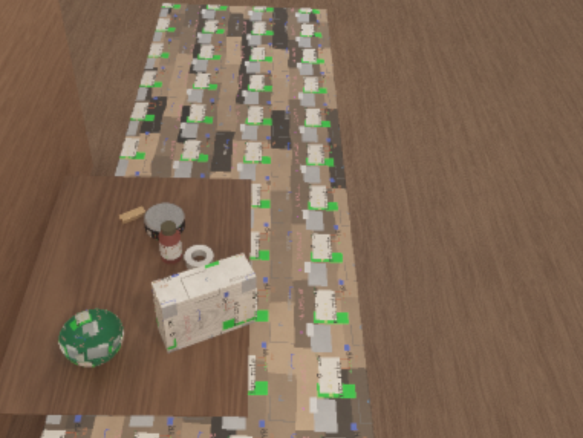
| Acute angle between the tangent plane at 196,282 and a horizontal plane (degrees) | 0 |
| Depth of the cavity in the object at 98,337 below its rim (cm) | 4.6 |
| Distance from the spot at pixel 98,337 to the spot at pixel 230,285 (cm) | 27.4 |
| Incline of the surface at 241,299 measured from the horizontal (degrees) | 90 |
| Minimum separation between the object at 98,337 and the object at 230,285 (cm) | 6.2 |
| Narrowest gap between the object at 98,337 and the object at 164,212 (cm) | 22.3 |
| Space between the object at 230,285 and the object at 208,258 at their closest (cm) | 9.3 |
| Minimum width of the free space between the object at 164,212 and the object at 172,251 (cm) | 2.1 |
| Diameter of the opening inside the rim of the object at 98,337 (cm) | 10.8 |
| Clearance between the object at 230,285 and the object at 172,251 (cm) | 13.5 |
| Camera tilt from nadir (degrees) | 45 |
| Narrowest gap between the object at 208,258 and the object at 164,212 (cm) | 5.2 |
